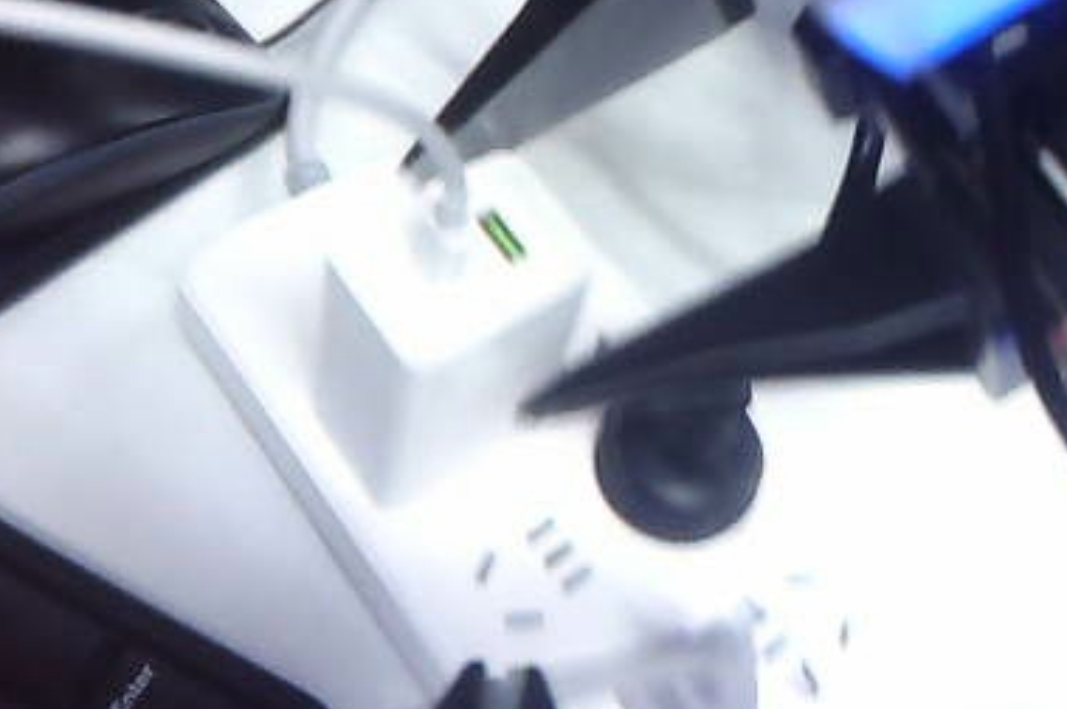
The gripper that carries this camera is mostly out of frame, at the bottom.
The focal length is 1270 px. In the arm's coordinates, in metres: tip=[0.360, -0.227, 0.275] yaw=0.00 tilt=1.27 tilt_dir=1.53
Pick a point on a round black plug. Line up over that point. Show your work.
Round black plug: at (679, 468)
Going straight down, the gripper lands: below the picture
Offset right in the picture ≈ 0.040 m
Offset up in the picture ≈ 0.107 m
Picture right, in the arm's axes = (cos(yaw), sin(yaw)) = (cos(0.00), sin(0.00)) = (1.000, 0.000)
Picture up, in the arm's axes = (-sin(yaw), cos(yaw)) = (0.000, 1.000)
Move = offset right × picture right + offset up × picture up = 0.040 × (1.000, 0.000) + 0.107 × (0.000, 1.000) = (0.040, 0.107) m
Target = tip + move = (0.360, -0.227) + (0.040, 0.107) = (0.400, -0.120) m
Length of the move = √(0.040² + 0.107²) = 0.114 m
Already lined up (within 0.02 m)? 0.114 ≥ 0.02, so no
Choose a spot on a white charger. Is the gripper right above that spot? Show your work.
White charger: at (440, 322)
Going straight down, the gripper lands: below the picture
Offset right in the picture ≈ -0.013 m
Offset up in the picture ≈ 0.105 m
Picture right, in the arm's axes = (cos(yaw), sin(yaw)) = (cos(0.00), sin(0.00)) = (1.000, 0.000)
Picture up, in the arm's axes = (-sin(yaw), cos(yaw)) = (0.000, 1.000)
Move = offset right × picture right + offset up × picture up = -0.013 × (1.000, 0.000) + 0.105 × (0.000, 1.000) = (-0.013, 0.105) m
Target = tip + move = (0.360, -0.227) + (-0.013, 0.105) = (0.347, -0.122) m
Length of the move = √((-0.013)² + 0.105²) = 0.106 m
Lined up (within 0.02 m)? 0.106 ≥ 0.02, so no
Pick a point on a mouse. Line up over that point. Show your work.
Mouse: at (15, 144)
Going straight down, the gripper lands: below the picture
Offset right in the picture ≈ -0.118 m
Offset up in the picture ≈ 0.169 m
Picture right, in the arm's axes = (cos(yaw), sin(yaw)) = (cos(0.00), sin(0.00)) = (1.000, 0.000)
Picture up, in the arm's axes = (-sin(yaw), cos(yaw)) = (0.000, 1.000)
Move = offset right × picture right + offset up × picture up = -0.118 × (1.000, 0.000) + 0.169 × (0.000, 1.000) = (-0.118, 0.169) m
Target = tip + move = (0.360, -0.227) + (-0.118, 0.169) = (0.242, -0.058) m
Length of the move = √((-0.118)² + 0.169²) = 0.206 m
Already lined up (within 0.02 m)? 0.206 ≥ 0.02, so no
